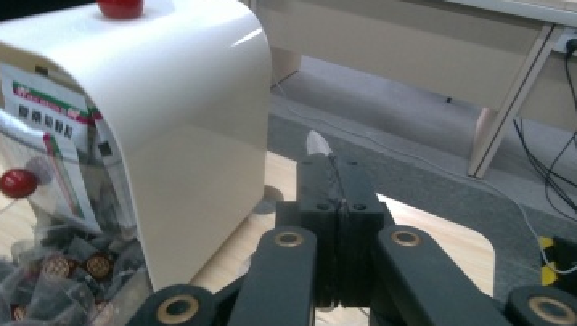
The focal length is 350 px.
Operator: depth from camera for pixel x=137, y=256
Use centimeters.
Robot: 24.9 cm
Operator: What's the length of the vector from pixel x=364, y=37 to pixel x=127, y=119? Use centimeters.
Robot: 146.7 cm
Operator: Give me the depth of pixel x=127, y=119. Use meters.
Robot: 0.170 m
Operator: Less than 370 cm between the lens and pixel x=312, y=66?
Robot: yes
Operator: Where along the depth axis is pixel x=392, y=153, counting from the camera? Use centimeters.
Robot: 166.7 cm
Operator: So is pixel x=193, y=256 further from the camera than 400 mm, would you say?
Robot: no
